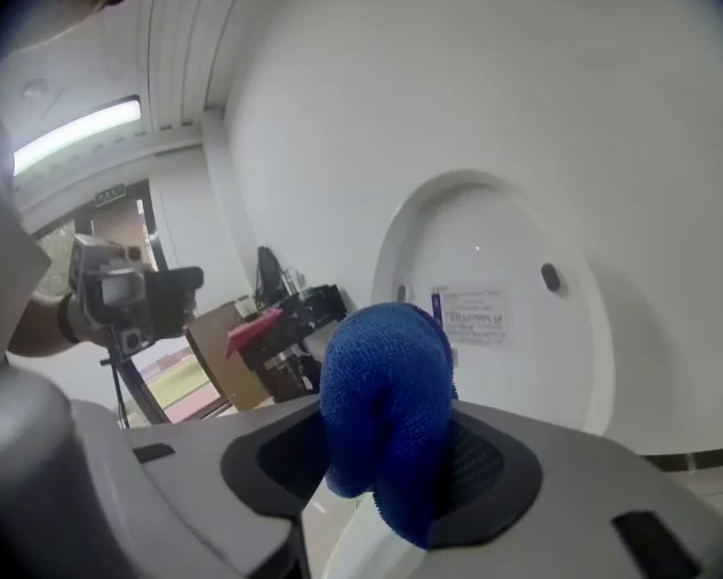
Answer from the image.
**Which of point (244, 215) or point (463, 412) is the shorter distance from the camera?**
point (463, 412)

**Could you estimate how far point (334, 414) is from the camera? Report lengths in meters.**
about 0.08 meters

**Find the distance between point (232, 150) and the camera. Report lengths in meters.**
about 1.37 meters

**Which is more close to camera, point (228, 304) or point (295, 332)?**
point (295, 332)

